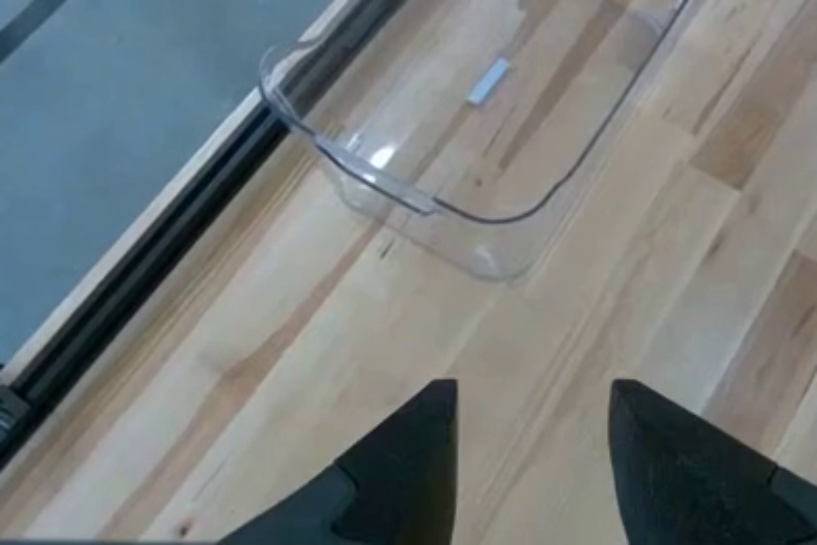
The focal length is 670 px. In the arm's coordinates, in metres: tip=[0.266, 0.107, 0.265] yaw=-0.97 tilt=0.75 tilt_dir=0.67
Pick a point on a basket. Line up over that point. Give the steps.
Basket: at (477, 104)
Where the gripper would land: (534, 526)
Error right in the picture ≈ -0.032 m
Error up in the picture ≈ 0.272 m
Picture right, in the arm's axes = (cos(yaw), sin(yaw)) = (cos(-0.97), sin(-0.97)) = (0.565, -0.825)
Picture up, in the arm's axes = (-sin(yaw), cos(yaw)) = (0.825, 0.565)
Move = error right · picture right + error up · picture up = -0.032 · (0.565, -0.825) + 0.272 · (0.825, 0.565) = (0.206, 0.180) m
Target = tip + move = (0.266, 0.107) + (0.206, 0.180) = (0.472, 0.287) m
Length of the move = √(0.206² + 0.180²) = 0.274 m
Lined up to begin with (within 0.02 m)? 0.274 ≥ 0.02, so no
